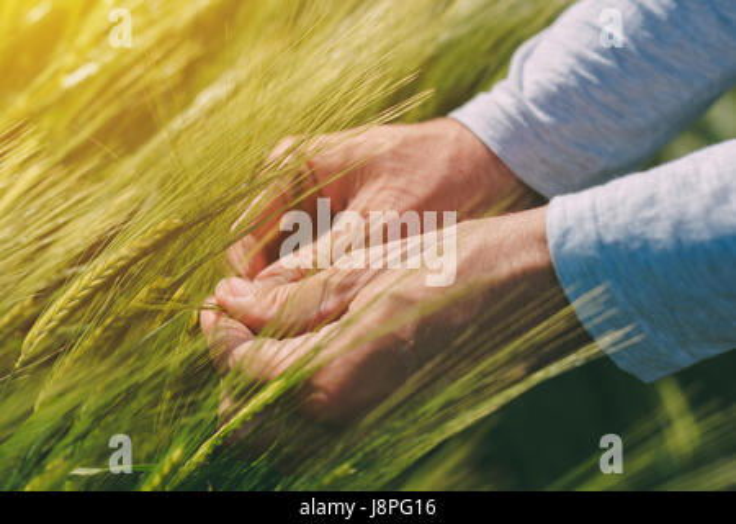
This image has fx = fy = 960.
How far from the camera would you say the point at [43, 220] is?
46.5 cm.
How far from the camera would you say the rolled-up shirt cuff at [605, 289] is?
49.1 cm.
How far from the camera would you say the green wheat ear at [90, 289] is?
43.3 cm.
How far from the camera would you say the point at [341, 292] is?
51.7 cm.
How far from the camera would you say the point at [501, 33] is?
71.3 cm.
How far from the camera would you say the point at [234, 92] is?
48.6 cm.
